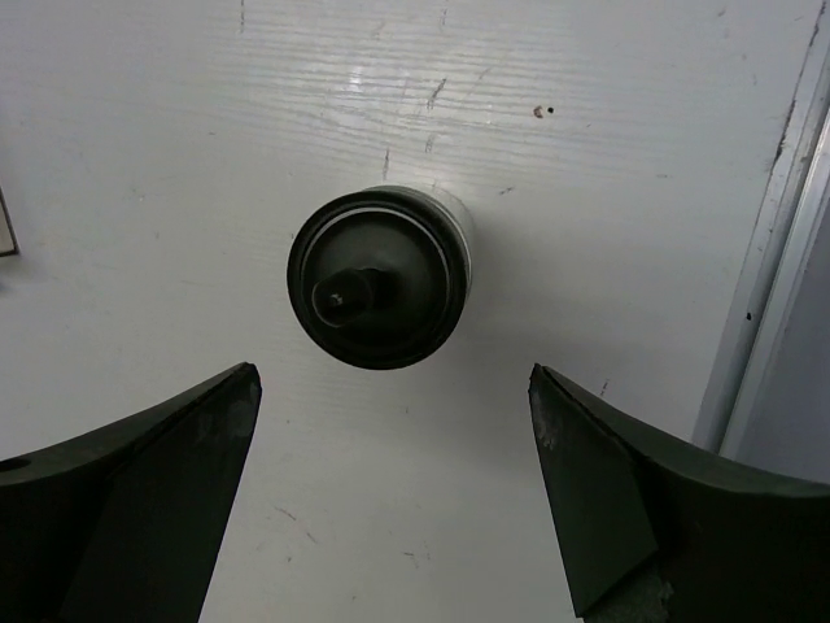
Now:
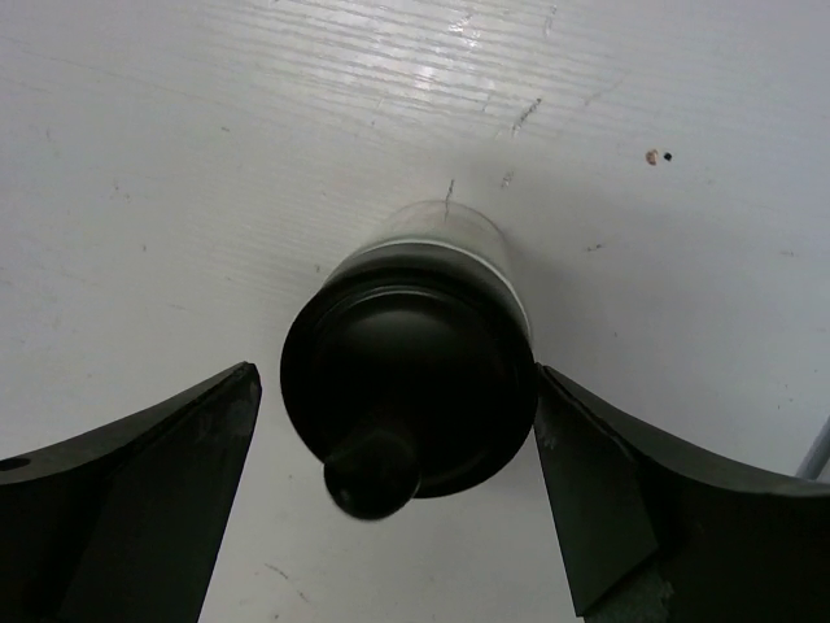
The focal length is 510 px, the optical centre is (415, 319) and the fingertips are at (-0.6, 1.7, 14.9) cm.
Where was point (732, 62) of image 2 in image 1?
[585, 33]
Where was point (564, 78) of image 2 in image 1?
[461, 60]
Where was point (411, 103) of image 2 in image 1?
[349, 95]
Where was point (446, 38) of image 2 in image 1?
[368, 43]
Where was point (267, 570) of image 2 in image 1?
[277, 513]
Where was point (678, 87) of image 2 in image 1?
[548, 56]
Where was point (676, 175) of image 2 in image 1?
[559, 124]
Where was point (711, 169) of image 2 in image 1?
[585, 115]
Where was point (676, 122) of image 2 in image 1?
[551, 83]
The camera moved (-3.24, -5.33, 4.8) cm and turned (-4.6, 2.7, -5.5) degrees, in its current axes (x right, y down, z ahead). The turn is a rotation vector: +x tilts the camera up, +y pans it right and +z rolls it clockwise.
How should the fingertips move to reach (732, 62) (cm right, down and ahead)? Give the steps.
Same point in image 1: (585, 33)
Lens distortion: small
With the camera's turn undone = (585, 33) rotated by (4.6, -2.7, 5.5) degrees = (596, -1)
Parallax in x = 596 - 732 = -136 px
Pixels from centre = 596 - 415 = 181 px
Depth = (focal length · move right - pixels from centre · move ahead) / parallax = (510 · (-3.24) - 181 · 4.8) / (-136) = (-1652.4 - 868.8) / (-136) = -2521.2 / (-136) = 18.5 cm
Right of the camera ≈ 11.7 cm
Down from the camera ≈ -9.4 cm
From the fingertips = (right, down, depth) - fingertips = (11.7, -9.4, 18.5) - (-0.6, 1.7, 14.9) = (12.3, -11.1, 3.6) cm
Would closing now pinch that exact spot? no
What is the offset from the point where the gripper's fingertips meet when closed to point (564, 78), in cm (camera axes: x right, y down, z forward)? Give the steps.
Same point in image 1: (461, 60)
Lens distortion: small
With the camera's turn undone = (461, 60) rotated by (4.6, -2.7, 5.5) degrees = (466, 12)
Parallax in x = 466 - 564 = -98 px
Pixels from centre = 466 - 415 = 51 px
Depth = (focal length · move right - pixels from centre · move ahead) / parallax = (510 · (-3.24) - 51 · 4.8) / (-98) = (-1652.4 - 244.8) / (-98) = -1897.2 / (-98) = 19.4 cm
Right of the camera = (x - centre x) · depth / focal length = (564 - 415) · 19.4 / 510 = 5.7 cm
Down from the camera = (y - centre y) · depth / focal length = (78 - 319) · 19.4 / 510 = -9.2 cm
From the fingertips = (right, down, depth) - fingertips = (5.7, -9.2, 19.4) - (-0.6, 1.7, 14.9) = (6.3, -10.9, 4.5) cm
Would closing now pinch that exact spot? no
